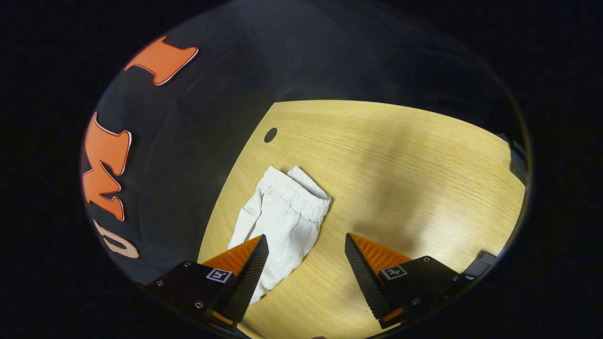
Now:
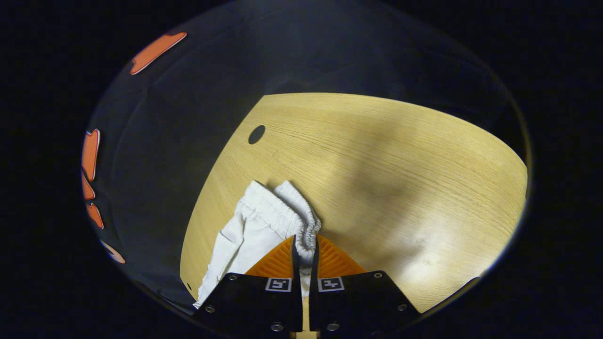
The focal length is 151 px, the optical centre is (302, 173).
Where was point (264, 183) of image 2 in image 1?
[279, 169]
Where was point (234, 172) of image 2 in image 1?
[254, 165]
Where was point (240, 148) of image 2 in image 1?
[258, 146]
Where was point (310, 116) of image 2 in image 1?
[311, 119]
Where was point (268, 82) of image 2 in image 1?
[276, 91]
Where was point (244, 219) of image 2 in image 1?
[262, 194]
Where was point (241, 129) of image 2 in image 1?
[257, 132]
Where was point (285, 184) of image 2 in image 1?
[295, 168]
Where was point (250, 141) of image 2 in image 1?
[266, 140]
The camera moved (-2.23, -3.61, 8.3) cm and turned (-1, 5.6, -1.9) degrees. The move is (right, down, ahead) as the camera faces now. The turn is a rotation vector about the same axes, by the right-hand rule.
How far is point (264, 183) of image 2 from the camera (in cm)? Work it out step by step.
Same point in image 1: (279, 169)
Lens distortion: small
Corrected for the turn = (279, 169) rotated by (1, -5.6, 1.9) degrees = (264, 165)
Disparity in y = 165 − 183 = -18 px
Pixels from centre = 165 − 173 = -8 px
Depth = (focal length × move down − pixels from centre × move ahead) ÷ disparity = (151 × (-3.61) − (-8) × 8.3) ÷ (-18) = (-545.11 − (-66.4)) ÷ (-18) = -478.71 ÷ (-18) = 26.6 cm
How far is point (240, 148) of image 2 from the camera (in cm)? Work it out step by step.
Same point in image 1: (258, 146)
Lens distortion: small
Corrected for the turn = (258, 146) rotated by (1, -5.6, 1.9) degrees = (242, 141)
Disparity in y = 141 − 148 = -7 px, too small to triangulate
Depth ≈ 36.5 cm
